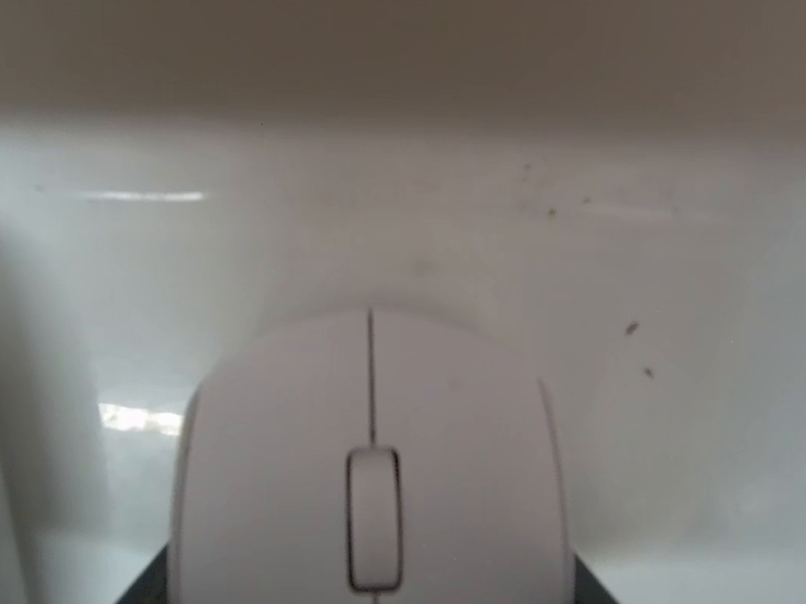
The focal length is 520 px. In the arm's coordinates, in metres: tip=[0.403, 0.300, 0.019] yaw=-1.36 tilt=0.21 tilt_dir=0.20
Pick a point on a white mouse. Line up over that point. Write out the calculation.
White mouse: pixel (373, 512)
Going straight down, the gripper lands at: (373, 558)
Error right in the picture ≈ 0.000 m
Error up in the picture ≈ 0.025 m
Picture right, in the arm's axes = (cos(yaw), sin(yaw)) = (cos(-1.36), sin(-1.36)) = (0.209, -0.978)
Picture up, in the arm's axes = (-sin(yaw), cos(yaw)) = (0.978, 0.209)
Move = error right · picture right + error up · picture up = 0.000 · (0.209, -0.978) + 0.025 · (0.978, 0.209) = (0.024, 0.005) m
New position = tip + move = (0.403, 0.300) + (0.024, 0.005) = (0.427, 0.305) m
Distance to move = √(0.024² + 0.005²) = 0.025 m
Lined up before moving (within 0.02 m)? 0.025 ≥ 0.02, so no
